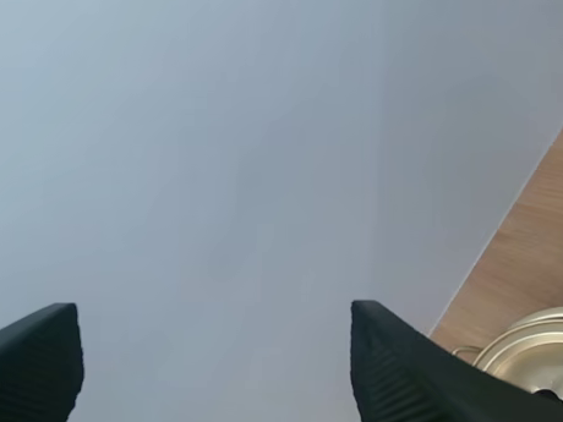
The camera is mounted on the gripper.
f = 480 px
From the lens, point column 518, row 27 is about 52.5 cm away.
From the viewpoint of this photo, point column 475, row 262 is 61.5 cm away.
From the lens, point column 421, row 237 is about 55.6 cm away.
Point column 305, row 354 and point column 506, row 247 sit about 28.2 cm from each other.
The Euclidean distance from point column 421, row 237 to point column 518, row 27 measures 25.6 cm.
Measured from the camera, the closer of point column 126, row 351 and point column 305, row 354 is point column 126, row 351.
